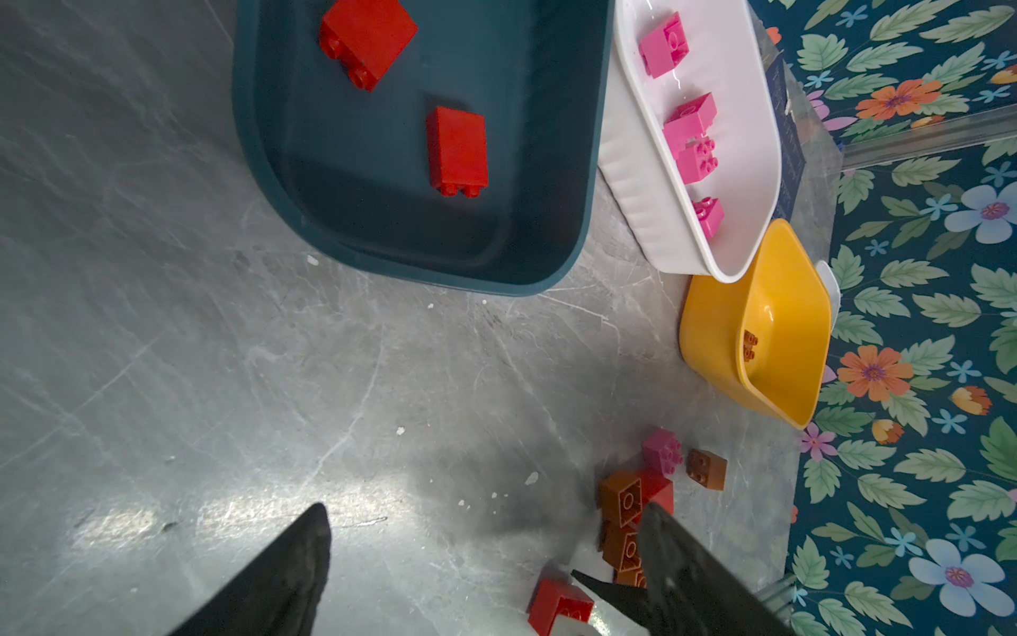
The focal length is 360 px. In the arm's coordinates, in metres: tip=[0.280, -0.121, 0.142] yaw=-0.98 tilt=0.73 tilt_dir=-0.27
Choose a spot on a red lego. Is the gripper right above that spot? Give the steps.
Red lego: at (457, 133)
Going straight down, the gripper lands at: (367, 411)
Offset right in the image ~ 0.045 m
Offset up in the image ~ 0.148 m
Image right, in the arm's axes = (cos(yaw), sin(yaw)) = (cos(-0.98), sin(-0.98)) = (0.557, -0.830)
Image up, in the arm's axes = (-sin(yaw), cos(yaw)) = (0.830, 0.557)
Move = offset right * image right + offset up * image up = 0.045 * (0.557, -0.830) + 0.148 * (0.830, 0.557) = (0.148, 0.045) m
Target = tip + move = (0.280, -0.121) + (0.148, 0.045) = (0.428, -0.076) m
Length of the move = sqrt(0.148**2 + 0.045**2) = 0.155 m
Lined up (within 0.02 m)? 0.155 >= 0.02, so no
